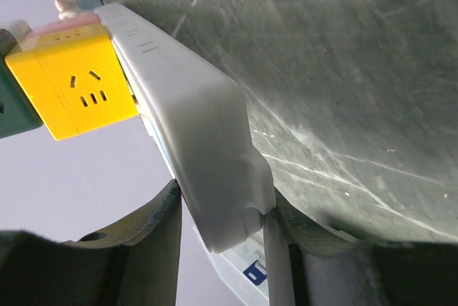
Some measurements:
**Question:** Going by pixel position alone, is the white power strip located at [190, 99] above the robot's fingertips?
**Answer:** Yes.

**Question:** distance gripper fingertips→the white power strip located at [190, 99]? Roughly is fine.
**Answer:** I'd put it at 7 centimeters.

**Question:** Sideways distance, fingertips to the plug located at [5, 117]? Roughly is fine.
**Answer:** 14 centimeters left, more or less.

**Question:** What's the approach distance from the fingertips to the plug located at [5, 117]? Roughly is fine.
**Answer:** 4 centimeters forward.

